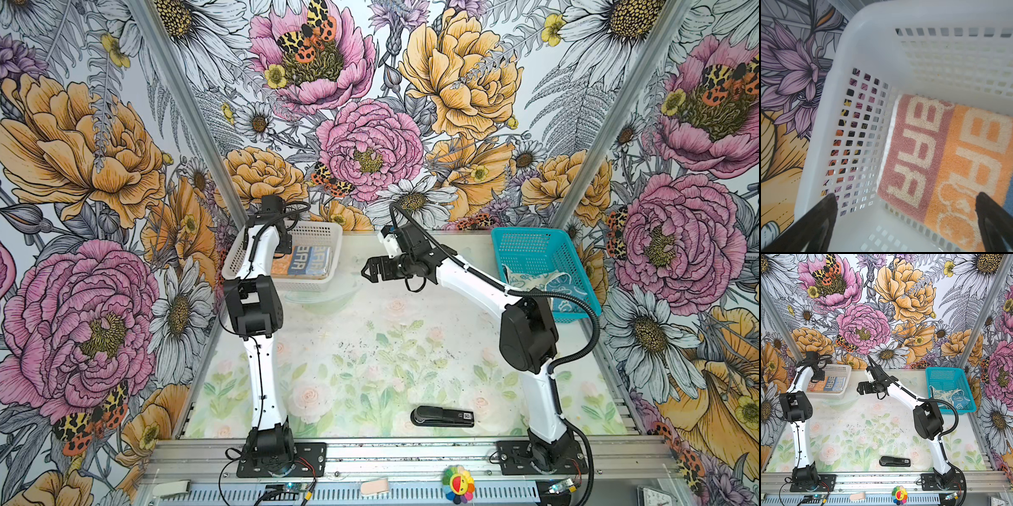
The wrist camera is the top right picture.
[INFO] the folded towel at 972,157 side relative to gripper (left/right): right
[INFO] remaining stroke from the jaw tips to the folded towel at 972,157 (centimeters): 4.6
